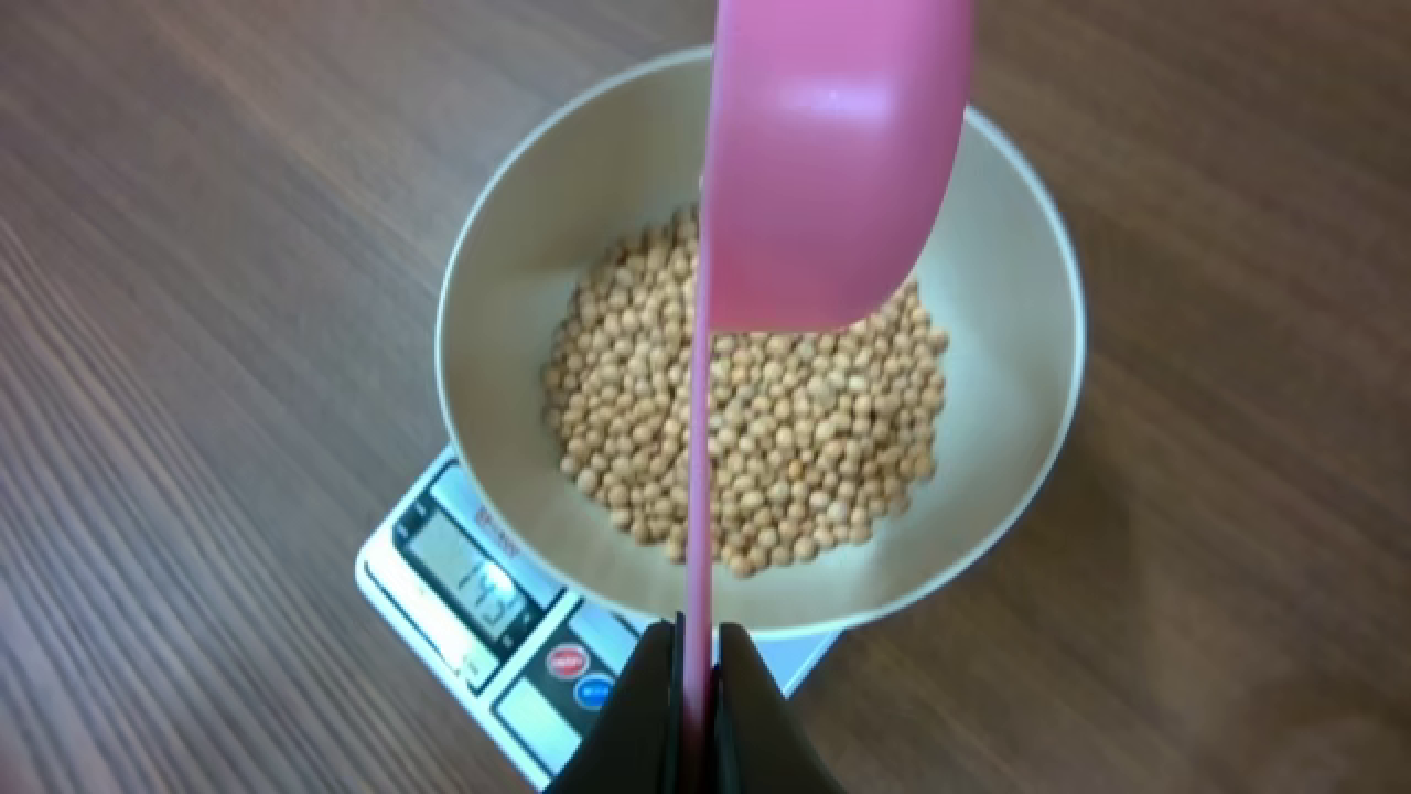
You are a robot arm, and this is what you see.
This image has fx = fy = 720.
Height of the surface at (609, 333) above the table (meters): 0.061
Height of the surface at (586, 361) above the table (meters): 0.057
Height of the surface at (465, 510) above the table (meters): 0.021
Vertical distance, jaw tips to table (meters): 0.172
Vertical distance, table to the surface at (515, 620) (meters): 0.018
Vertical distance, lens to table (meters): 0.272
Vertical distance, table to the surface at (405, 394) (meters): 0.000
